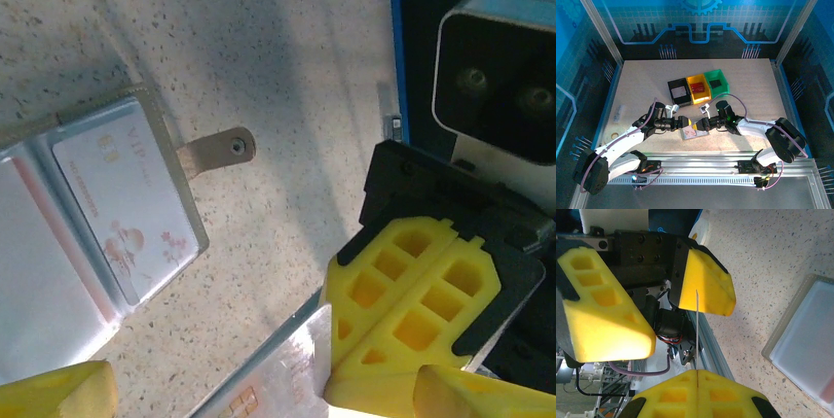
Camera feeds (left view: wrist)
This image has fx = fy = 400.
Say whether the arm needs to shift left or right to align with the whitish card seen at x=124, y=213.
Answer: left
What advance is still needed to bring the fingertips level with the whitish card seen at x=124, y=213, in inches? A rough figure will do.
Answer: 4 in
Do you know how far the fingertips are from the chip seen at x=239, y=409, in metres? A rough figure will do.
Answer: 0.01 m
